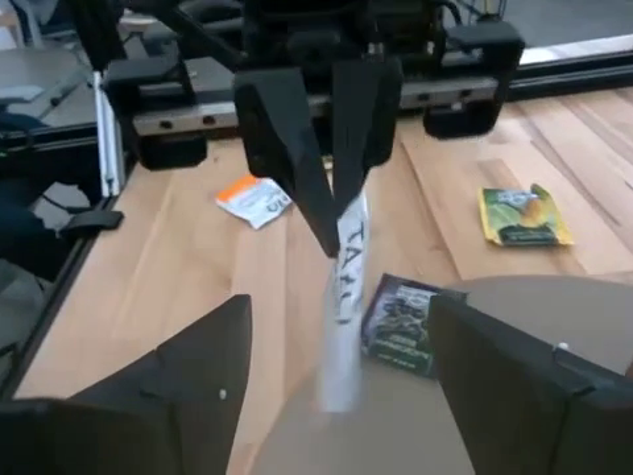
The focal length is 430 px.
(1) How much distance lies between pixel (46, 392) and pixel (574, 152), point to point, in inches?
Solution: 20.8 in
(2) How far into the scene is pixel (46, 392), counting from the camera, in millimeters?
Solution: Roughly 296 mm.
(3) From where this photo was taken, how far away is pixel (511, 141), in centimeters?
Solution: That's 48.4 cm.
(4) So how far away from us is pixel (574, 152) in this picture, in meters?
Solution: Estimated at 0.454 m.
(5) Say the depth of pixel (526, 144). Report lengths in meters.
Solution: Depth: 0.476 m.
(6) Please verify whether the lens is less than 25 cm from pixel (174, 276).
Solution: Nope.
